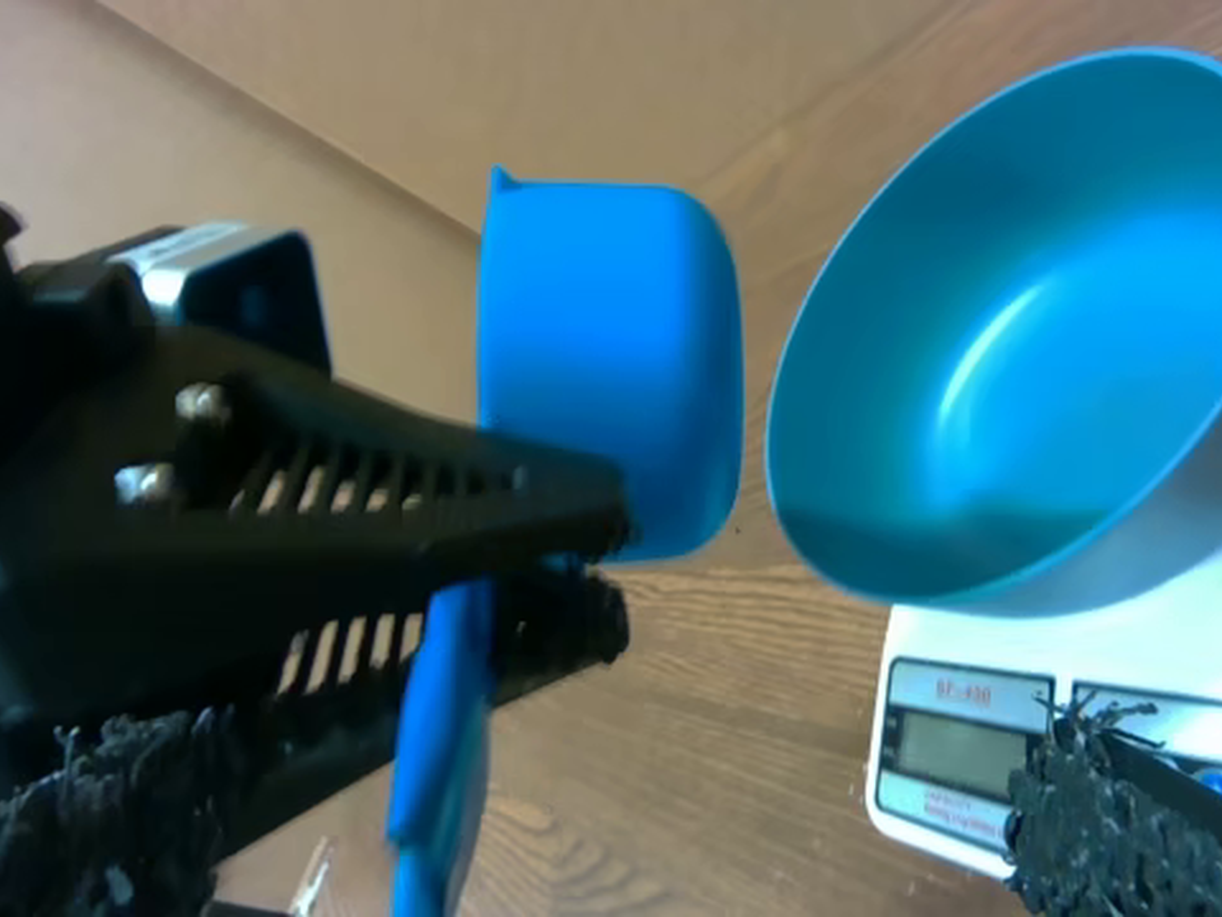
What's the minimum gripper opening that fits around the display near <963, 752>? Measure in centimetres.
About 2.1 centimetres across.

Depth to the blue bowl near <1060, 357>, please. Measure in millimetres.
I'd estimate 285 millimetres.

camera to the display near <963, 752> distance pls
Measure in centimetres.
Somewhere near 27.6 centimetres.

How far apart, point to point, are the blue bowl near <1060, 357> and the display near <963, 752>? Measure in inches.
About 5.5 inches apart.

